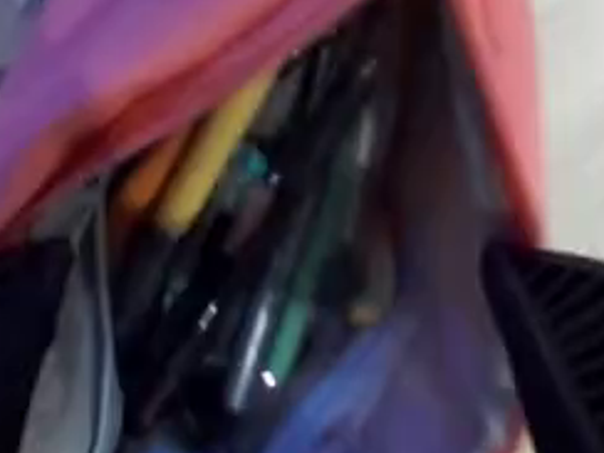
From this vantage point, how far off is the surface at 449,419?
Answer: 22 cm
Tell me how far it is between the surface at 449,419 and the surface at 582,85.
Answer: 14 cm
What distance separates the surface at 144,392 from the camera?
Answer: 26 cm
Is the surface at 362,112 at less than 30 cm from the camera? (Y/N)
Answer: Y
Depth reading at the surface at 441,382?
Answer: 23 cm
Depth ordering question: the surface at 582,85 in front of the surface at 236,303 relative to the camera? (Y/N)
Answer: N
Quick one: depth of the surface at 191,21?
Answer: 17 cm
